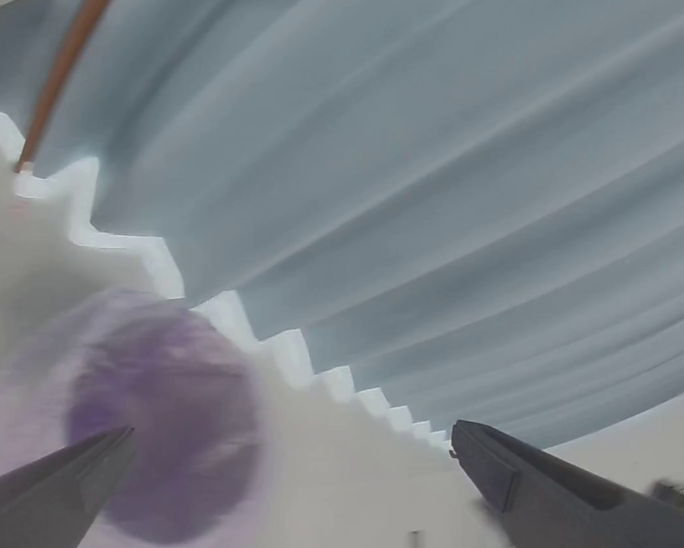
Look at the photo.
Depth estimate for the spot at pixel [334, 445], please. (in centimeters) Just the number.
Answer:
87.5
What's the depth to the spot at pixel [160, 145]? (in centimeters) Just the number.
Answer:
36.5
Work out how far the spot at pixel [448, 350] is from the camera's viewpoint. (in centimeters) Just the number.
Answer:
78.7
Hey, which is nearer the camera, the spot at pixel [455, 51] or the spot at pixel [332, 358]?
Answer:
spot at pixel [455, 51]
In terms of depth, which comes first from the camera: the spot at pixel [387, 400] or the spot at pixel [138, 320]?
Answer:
spot at pixel [138, 320]
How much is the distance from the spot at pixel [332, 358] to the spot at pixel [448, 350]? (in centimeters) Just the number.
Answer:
27.6
